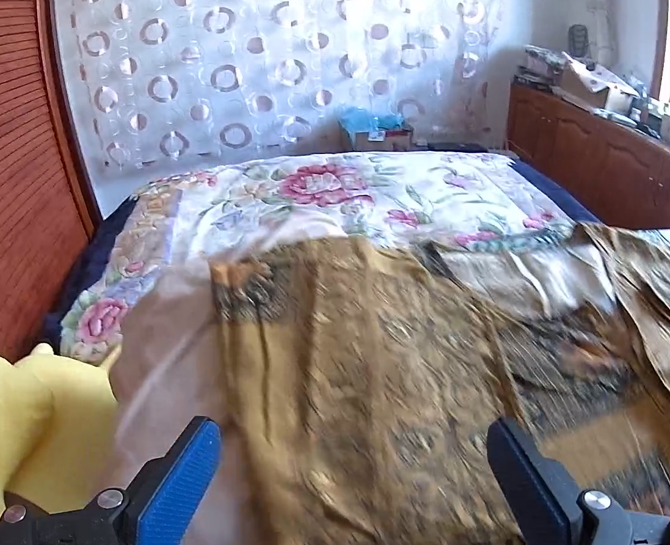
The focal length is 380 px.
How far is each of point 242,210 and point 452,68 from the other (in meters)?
1.43

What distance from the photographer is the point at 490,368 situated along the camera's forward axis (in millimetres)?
203

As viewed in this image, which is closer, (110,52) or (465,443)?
(465,443)

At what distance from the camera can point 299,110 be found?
68.14 inches

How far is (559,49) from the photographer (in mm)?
1633

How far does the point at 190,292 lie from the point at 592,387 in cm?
25.8

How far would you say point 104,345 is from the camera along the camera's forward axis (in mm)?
495

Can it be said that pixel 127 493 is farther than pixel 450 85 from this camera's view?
No

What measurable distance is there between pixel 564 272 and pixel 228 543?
308 mm

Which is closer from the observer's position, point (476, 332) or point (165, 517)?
point (165, 517)

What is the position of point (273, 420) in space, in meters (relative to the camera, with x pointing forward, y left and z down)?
(0.153, 0.027, 0.063)

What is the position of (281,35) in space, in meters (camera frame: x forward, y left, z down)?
(1.494, 0.256, -1.109)

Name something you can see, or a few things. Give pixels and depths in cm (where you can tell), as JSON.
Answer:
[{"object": "pale pillow", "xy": [166, 377], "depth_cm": 17.9}, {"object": "yellow plush", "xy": [24, 420]}]

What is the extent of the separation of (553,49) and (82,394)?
246.5 centimetres

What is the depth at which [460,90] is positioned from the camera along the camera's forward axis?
5.744 ft

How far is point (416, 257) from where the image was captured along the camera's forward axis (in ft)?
0.94

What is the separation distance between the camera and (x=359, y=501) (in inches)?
5.31

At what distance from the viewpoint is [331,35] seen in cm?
153.9
